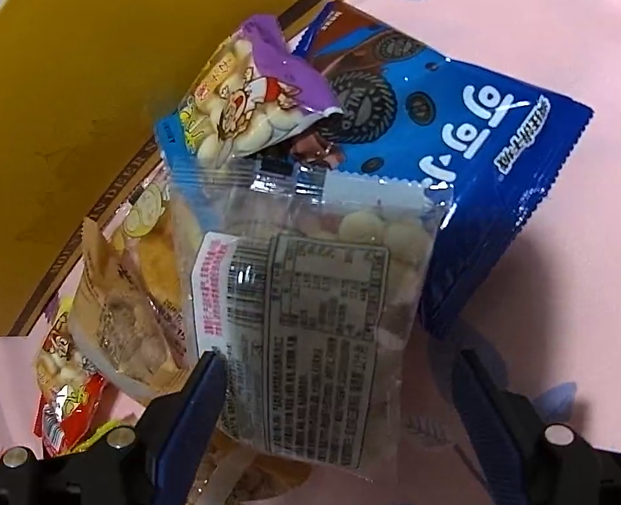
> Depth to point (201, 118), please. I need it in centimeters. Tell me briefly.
Point (201, 118) has a depth from the camera of 14.8 cm.
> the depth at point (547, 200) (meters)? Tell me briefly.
Point (547, 200) appears at a camera distance of 0.126 m.
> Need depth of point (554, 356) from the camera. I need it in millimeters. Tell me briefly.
The camera is separated from point (554, 356) by 120 mm.
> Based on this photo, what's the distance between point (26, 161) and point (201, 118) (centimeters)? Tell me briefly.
The 3D distance between point (26, 161) and point (201, 118) comes to 8.3 cm.
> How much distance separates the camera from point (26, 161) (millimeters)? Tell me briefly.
Seen from the camera, point (26, 161) lies at a depth of 139 mm.
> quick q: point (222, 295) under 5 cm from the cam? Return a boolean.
false
